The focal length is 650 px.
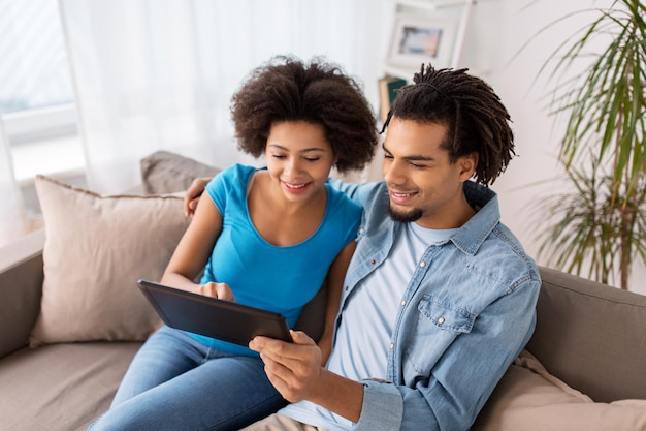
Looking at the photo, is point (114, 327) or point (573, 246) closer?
point (114, 327)

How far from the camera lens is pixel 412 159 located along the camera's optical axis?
129 cm

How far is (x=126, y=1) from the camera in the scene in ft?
7.29

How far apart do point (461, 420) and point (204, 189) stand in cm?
83

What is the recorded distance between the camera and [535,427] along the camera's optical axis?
1.18 metres

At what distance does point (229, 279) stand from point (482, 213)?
60 cm

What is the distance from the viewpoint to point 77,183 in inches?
98.0

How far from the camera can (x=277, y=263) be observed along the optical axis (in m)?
1.51

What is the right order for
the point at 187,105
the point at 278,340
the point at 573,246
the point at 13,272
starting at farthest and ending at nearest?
the point at 187,105 > the point at 573,246 > the point at 13,272 > the point at 278,340

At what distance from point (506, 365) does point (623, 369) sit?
0.24 meters

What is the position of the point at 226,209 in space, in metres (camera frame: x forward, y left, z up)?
(1.54, 0.23, 0.01)

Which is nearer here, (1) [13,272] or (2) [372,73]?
(1) [13,272]

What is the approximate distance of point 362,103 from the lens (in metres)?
1.50

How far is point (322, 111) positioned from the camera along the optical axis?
4.64 feet

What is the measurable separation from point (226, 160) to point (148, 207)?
3.10 feet

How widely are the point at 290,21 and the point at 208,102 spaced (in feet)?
1.59

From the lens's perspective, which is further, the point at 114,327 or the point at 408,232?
the point at 114,327

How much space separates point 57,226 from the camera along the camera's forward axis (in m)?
1.71

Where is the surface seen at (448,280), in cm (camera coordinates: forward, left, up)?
(130, -25, -13)

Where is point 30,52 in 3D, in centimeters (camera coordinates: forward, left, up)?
(221, 99, 55)

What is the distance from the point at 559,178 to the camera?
2.52 m

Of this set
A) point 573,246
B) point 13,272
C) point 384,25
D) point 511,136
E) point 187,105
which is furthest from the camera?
point 384,25

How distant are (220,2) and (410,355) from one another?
1.69 metres
